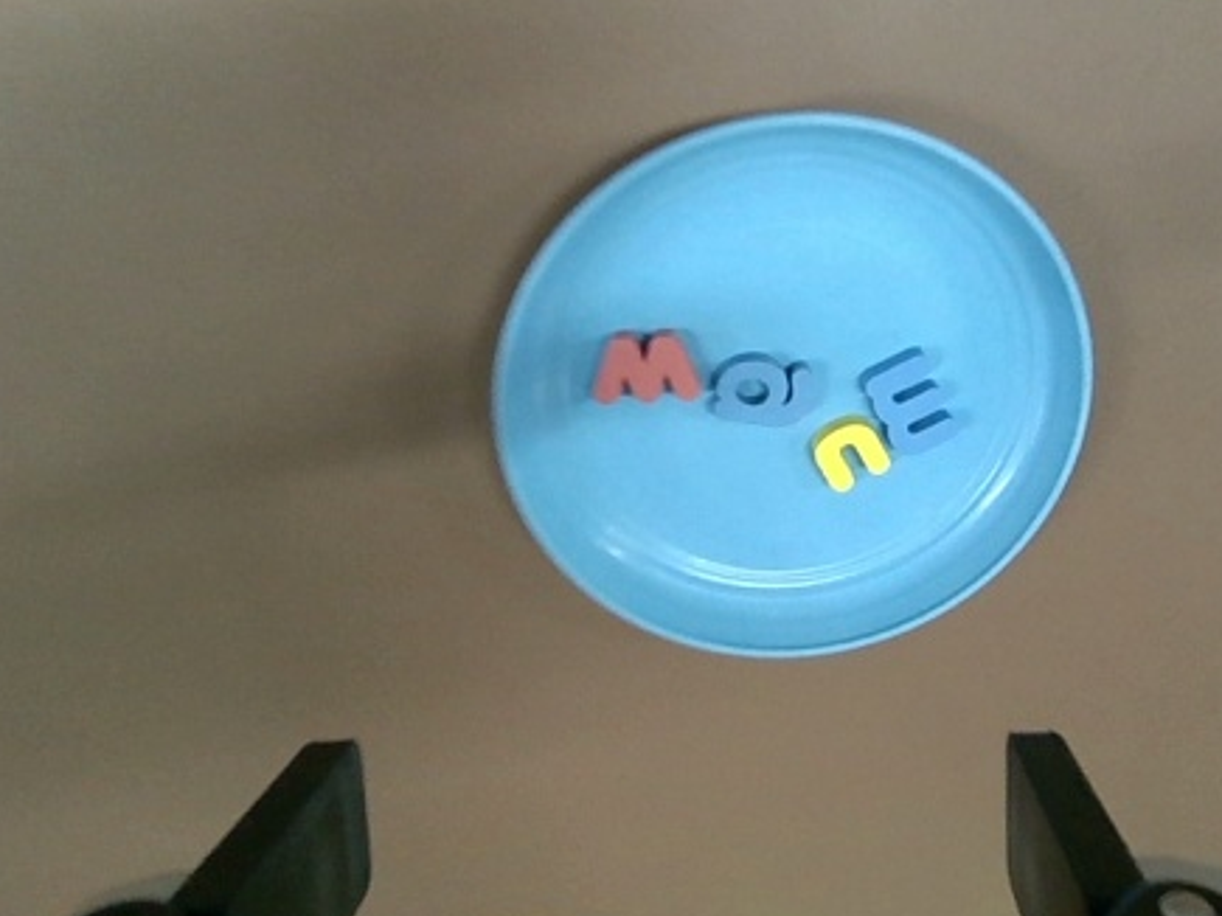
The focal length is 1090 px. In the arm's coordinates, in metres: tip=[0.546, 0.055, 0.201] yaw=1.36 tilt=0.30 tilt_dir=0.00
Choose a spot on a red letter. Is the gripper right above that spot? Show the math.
Red letter: at (653, 363)
Spot straight below the gripper: (677, 285)
Offset right in the image ≈ -0.009 m
Offset up in the image ≈ -0.024 m
Image right, in the arm's axes = (cos(yaw), sin(yaw)) = (cos(1.36), sin(1.36)) = (0.209, 0.978)
Image up, in the arm's axes = (-sin(yaw), cos(yaw)) = (-0.978, 0.209)
Move = offset right × image right + offset up × image up = -0.009 × (0.209, 0.978) + (-0.024) × (-0.978, 0.209) = (0.022, -0.014) m
New position = tip + move = (0.546, 0.055) + (0.022, -0.014) = (0.568, 0.041) m
Length of the move = √(0.022² + (-0.014)²) = 0.026 m
Lined up (within 0.02 m)? 0.026 ≥ 0.02, so no
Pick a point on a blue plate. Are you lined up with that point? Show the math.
Blue plate: at (816, 251)
Spot straight below the gripper: (677, 285)
Offset right in the image ≈ 0.045 m
Offset up in the image ≈ 0.010 m
Image right, in the arm's axes = (cos(yaw), sin(yaw)) = (cos(1.36), sin(1.36)) = (0.209, 0.978)
Image up, in the arm's axes = (-sin(yaw), cos(yaw)) = (-0.978, 0.209)
Move = offset right × image right + offset up × image up = 0.045 × (0.209, 0.978) + 0.010 × (-0.978, 0.209) = (0.000, 0.046) m
New position = tip + move = (0.546, 0.055) + (0.000, 0.046) = (0.546, 0.101) m
Length of the move = √(0.000² + 0.046²) = 0.046 m
Lined up (within 0.02 m)? 0.046 ≥ 0.02, so no
